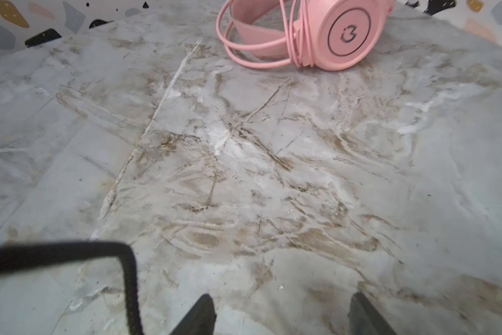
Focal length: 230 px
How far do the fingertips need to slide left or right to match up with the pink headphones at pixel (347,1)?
2.8 in to the right.
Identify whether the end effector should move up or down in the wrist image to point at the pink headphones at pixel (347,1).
Up.
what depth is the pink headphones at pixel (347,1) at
9.3 in.
